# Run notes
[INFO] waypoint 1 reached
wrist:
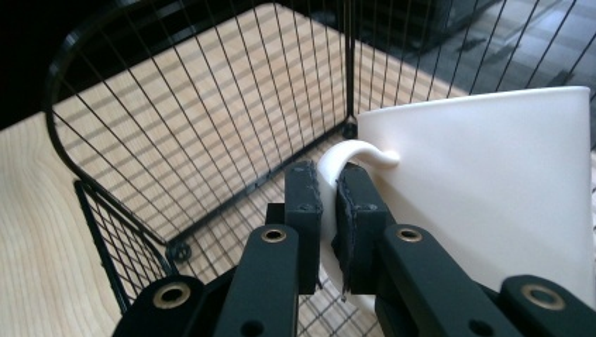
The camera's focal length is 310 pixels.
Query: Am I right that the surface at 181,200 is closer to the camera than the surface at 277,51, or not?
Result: yes
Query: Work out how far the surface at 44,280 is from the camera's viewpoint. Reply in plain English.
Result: 240 mm.
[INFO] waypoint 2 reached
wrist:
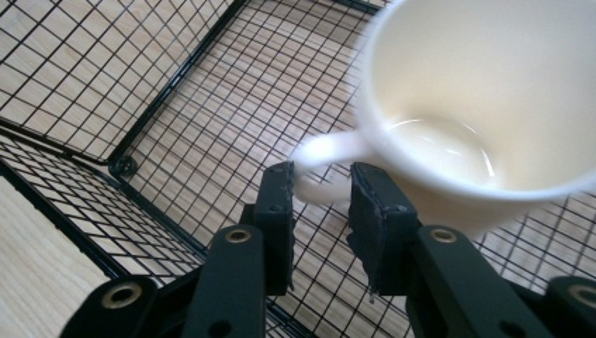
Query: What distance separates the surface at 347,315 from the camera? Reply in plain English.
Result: About 164 mm.
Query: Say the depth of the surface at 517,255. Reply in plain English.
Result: Looks like 159 mm.
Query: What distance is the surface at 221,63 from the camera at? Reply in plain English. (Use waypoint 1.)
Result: It's 396 mm away.
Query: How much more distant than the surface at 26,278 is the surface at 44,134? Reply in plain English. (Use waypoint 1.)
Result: The surface at 44,134 is 116 mm farther back.
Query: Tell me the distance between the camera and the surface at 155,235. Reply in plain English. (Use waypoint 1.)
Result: The surface at 155,235 sits about 228 mm away.
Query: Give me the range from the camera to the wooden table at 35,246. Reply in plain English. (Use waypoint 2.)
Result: The depth is 217 mm.
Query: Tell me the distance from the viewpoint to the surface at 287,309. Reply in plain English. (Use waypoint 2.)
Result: Somewhere near 170 mm.
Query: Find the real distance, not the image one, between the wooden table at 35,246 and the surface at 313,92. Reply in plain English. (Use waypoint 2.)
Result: It's about 227 mm.
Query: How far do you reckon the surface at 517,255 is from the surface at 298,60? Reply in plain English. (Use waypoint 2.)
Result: Around 182 mm.
